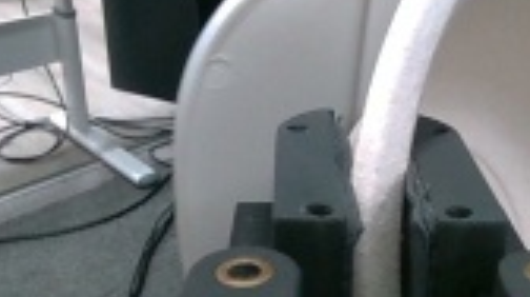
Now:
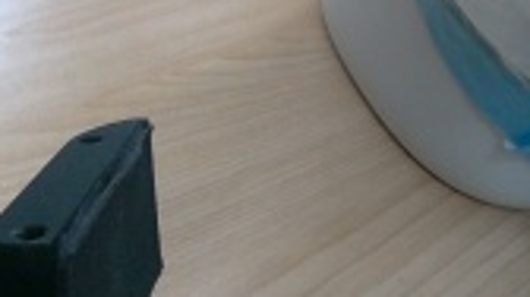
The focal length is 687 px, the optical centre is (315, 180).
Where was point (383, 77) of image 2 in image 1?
out of view
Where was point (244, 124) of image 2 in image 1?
out of view
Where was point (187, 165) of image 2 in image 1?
out of view
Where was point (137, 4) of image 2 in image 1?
out of view
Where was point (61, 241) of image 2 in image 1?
on the gripper
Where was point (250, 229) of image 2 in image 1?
out of view
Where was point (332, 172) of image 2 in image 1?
out of view
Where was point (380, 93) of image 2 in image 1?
out of view
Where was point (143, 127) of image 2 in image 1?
on the gripper
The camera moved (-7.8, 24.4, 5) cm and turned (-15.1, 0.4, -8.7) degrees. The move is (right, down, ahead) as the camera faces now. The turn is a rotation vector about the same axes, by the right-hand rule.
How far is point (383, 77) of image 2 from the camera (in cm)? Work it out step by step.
In image 1: out of view, so can't triangulate
Depth ≈ 27.6 cm
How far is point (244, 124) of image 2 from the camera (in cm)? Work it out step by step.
In image 1: out of view, so can't triangulate
Depth ≈ 27.6 cm
